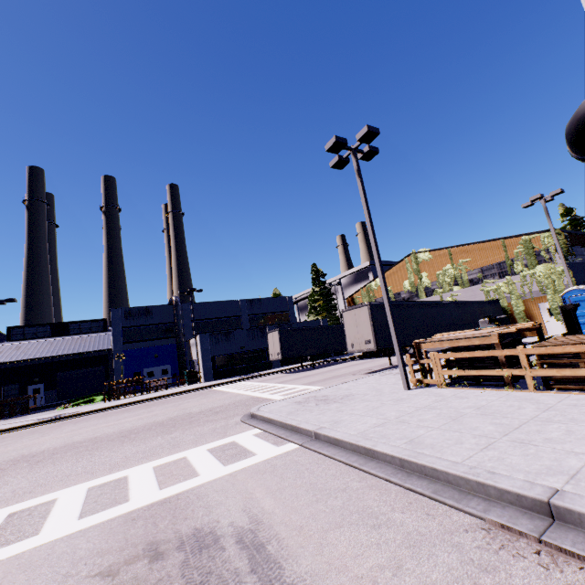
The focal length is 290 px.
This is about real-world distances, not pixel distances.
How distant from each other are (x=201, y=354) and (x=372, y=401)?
2448 cm

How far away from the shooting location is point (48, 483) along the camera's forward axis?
7.76 metres

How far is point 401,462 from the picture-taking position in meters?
5.17

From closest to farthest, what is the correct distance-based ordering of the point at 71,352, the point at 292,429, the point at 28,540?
1. the point at 28,540
2. the point at 292,429
3. the point at 71,352

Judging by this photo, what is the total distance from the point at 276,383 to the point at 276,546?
17871 millimetres

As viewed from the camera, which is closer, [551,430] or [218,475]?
[551,430]

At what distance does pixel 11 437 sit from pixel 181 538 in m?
20.1

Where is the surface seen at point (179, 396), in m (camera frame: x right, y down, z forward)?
(-9.19, 8.45, 23.81)

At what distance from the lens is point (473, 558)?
3.09 metres

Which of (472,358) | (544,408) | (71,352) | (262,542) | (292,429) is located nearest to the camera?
(262,542)

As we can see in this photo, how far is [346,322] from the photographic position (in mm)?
19031

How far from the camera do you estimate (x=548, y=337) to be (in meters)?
21.4

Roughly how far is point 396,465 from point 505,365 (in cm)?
531

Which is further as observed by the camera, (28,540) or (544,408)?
(544,408)

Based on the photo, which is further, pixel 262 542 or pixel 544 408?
pixel 544 408

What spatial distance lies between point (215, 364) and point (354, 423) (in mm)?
26050

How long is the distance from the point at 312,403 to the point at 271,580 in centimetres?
783

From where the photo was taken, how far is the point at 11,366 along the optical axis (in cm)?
3472

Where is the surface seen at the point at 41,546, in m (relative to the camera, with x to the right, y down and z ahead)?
(-4.09, 4.14, 4.77)

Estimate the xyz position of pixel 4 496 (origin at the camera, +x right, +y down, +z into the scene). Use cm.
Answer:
(-727, 515, 737)

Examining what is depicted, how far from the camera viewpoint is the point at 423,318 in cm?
1942

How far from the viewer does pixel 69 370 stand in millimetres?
37281

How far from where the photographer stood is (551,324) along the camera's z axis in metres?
22.2
